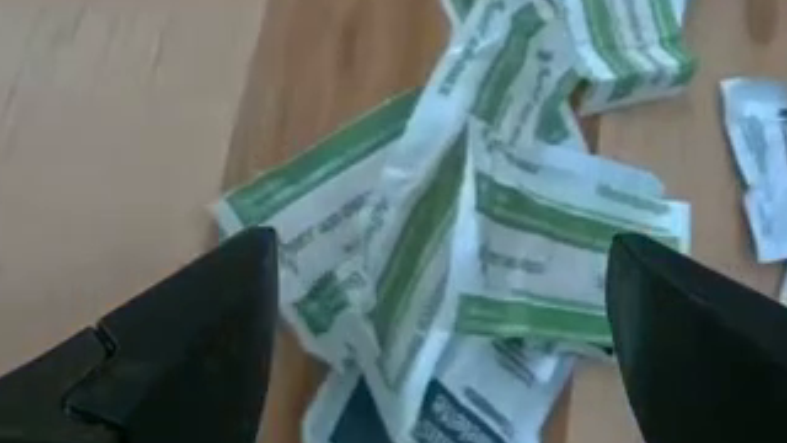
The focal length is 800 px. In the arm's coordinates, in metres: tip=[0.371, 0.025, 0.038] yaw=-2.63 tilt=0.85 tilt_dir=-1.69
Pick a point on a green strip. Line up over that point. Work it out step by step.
Green strip: at (286, 183)
Where the gripper would land: (337, 300)
Gap right in the picture: about -0.009 m
Gap up in the picture: about 0.019 m
Picture right, in the arm's axes = (cos(yaw), sin(yaw)) = (cos(-2.63), sin(-2.63)) = (-0.872, -0.490)
Picture up, in the arm's axes = (-sin(yaw), cos(yaw)) = (0.490, -0.872)
Move = gap right * picture right + gap up * picture up = -0.009 * (-0.872, -0.490) + 0.019 * (0.490, -0.872) = (0.017, -0.012) m
New position = tip + move = (0.371, 0.025) + (0.017, -0.012) = (0.388, 0.013) m
Distance to move = sqrt(0.017^2 + (-0.012)^2) = 0.021 m
Already lined up (within 0.02 m)? 0.021 >= 0.02, so no
